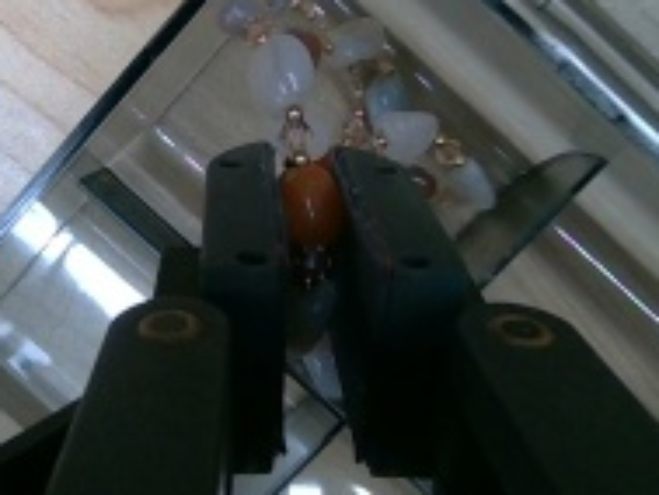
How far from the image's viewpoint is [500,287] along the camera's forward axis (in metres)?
0.149

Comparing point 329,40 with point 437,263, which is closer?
point 437,263

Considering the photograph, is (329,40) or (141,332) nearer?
(141,332)

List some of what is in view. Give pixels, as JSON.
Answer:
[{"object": "clear compartment box", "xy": [26, 245]}, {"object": "beaded bracelet", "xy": [336, 109]}]

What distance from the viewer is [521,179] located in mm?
145

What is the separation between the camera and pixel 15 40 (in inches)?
5.45

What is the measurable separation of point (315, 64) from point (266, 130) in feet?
0.046

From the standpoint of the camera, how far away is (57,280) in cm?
14.8

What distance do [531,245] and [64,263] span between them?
0.090 metres

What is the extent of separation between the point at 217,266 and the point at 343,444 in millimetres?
88

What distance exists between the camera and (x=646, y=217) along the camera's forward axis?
14.9cm

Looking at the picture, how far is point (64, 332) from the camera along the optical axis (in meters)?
0.150

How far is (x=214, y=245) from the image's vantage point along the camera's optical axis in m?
0.082

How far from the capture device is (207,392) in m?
0.065

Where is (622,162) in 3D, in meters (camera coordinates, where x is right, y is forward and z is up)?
(0.053, 0.146, 0.016)

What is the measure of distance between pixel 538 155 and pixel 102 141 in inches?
3.25

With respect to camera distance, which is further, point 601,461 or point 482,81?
point 482,81

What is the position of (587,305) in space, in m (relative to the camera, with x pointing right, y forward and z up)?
(0.048, 0.152, -0.011)
